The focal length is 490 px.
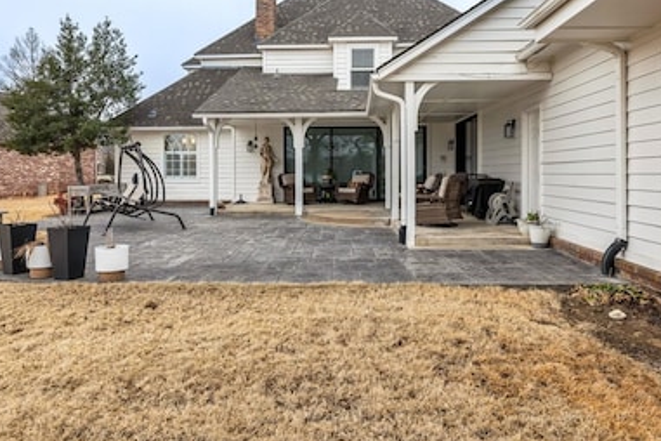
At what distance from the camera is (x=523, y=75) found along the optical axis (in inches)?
278

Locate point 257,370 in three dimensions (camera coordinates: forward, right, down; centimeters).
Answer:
(331, -47, 96)

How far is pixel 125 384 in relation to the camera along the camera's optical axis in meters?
3.14

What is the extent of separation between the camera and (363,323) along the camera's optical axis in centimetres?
417

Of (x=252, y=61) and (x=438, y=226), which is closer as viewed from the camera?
(x=438, y=226)

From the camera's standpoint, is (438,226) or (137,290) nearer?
(137,290)

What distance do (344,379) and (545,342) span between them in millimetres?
1605

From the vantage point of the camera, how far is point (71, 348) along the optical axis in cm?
376

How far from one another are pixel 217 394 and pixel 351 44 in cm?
1236

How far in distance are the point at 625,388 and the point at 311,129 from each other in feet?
40.4

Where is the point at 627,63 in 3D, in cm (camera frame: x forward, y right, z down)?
(524, 327, -174)

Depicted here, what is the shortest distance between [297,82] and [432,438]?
12.8 metres

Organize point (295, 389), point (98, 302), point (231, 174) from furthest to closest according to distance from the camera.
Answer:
point (231, 174) > point (98, 302) > point (295, 389)

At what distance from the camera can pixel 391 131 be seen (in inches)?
425

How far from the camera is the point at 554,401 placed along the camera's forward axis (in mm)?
2829

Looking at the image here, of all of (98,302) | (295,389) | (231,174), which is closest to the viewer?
(295,389)

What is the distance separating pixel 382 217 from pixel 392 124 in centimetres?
203

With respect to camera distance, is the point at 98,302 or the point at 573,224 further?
the point at 573,224

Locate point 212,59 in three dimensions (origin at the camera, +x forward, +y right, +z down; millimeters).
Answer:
(17335, -4267, -5863)

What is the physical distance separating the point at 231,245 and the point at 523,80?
17.1 ft

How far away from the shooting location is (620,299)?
15.7 feet

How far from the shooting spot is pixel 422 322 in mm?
4173

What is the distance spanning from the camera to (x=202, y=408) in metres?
2.81
